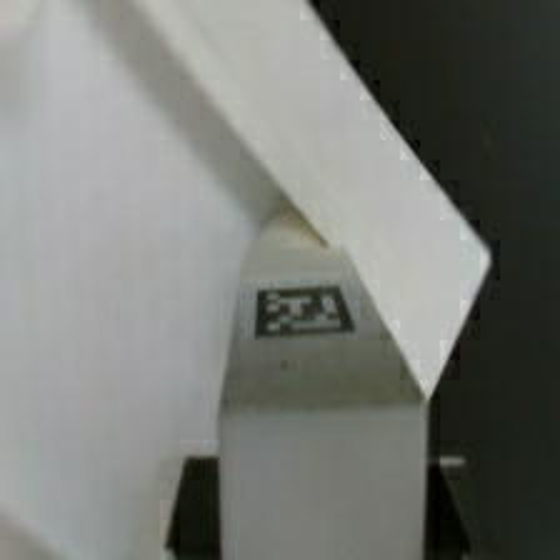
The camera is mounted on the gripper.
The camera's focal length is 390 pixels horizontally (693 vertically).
Estimate the distance from the camera to pixel x=66, y=398. Answer: around 0.149 meters
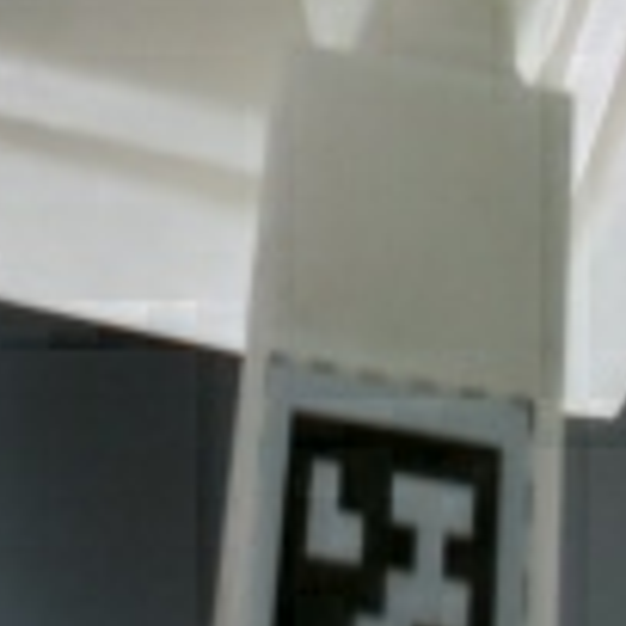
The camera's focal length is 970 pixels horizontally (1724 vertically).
Estimate the distance from the camera to pixel x=230, y=230. Answer: around 0.137 meters
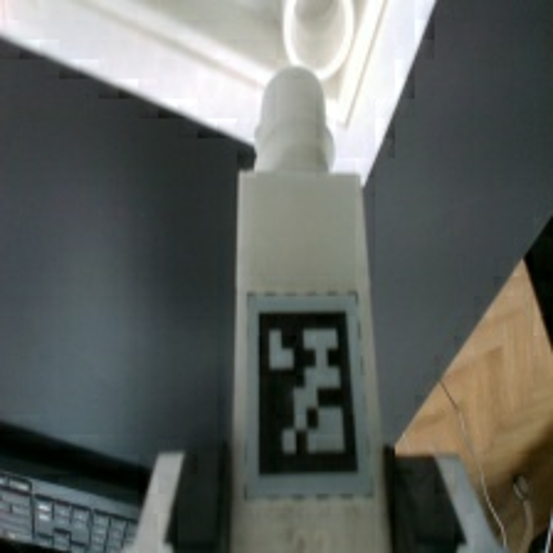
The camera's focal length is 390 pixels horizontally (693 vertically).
Estimate the distance from the camera to pixel x=440, y=139. Answer: around 0.246 meters
